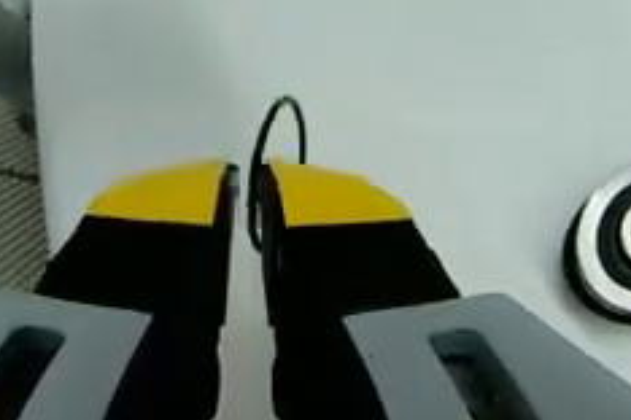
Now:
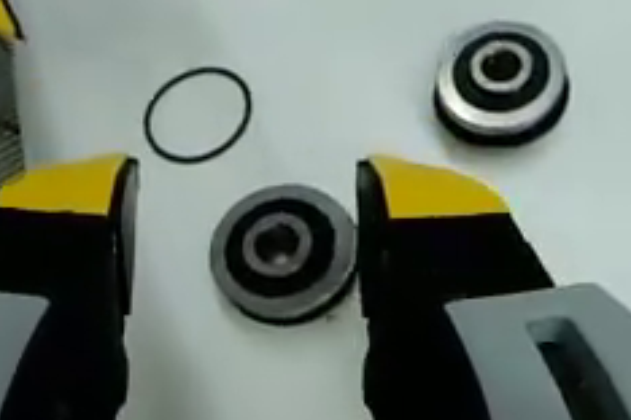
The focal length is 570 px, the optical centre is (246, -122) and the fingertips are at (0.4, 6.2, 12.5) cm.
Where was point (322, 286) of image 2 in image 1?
out of view
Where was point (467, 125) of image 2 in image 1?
[610, 306]
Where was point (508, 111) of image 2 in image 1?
out of view
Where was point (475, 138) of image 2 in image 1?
[614, 314]
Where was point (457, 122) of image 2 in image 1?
[598, 301]
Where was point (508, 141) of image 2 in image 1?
out of view
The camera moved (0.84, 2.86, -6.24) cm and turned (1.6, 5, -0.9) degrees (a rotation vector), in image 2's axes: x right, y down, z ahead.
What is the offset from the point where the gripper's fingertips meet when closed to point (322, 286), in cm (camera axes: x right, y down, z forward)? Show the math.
In image 1: out of view, so can't triangulate
Depth by eye: about 12.0 cm
Right of the camera: about 2.0 cm
Down from the camera: about 10.7 cm
From the fingertips = (right, down, depth) - fingertips = (2.0, 10.7, 12.0) - (0.4, 6.2, 12.5) = (1.6, 4.5, -0.5) cm
Between the fingers? no
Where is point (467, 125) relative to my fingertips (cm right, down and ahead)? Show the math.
In image 1: (610, 306)
Lens distortion: too large to triangulate
Depth by eye: about 14.8 cm
Right of the camera: about 6.5 cm
Down from the camera: about 7.3 cm
From the fingertips = (right, down, depth) - fingertips = (6.5, 7.3, 14.8) - (0.4, 6.2, 12.5) = (6.1, 1.1, 2.3) cm
Between the fingers? no
